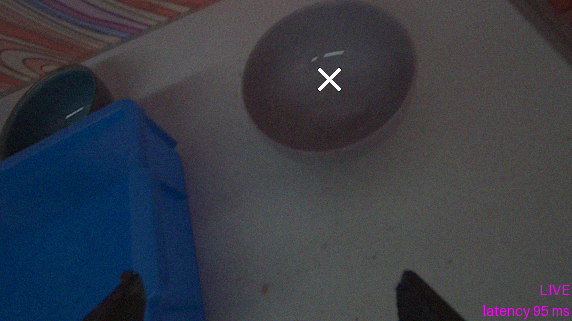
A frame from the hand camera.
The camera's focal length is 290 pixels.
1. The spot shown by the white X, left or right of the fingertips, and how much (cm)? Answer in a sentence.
Seen from the wrist camera, the spot shown by the white X is offset from the fingertips by 6.7 centimeters to the right.
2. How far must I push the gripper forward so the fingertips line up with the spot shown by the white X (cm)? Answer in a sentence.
Counting only the direction the gripper points, the spot shown by the white X is ahead of the jaw tips by 24.9 centimeters.
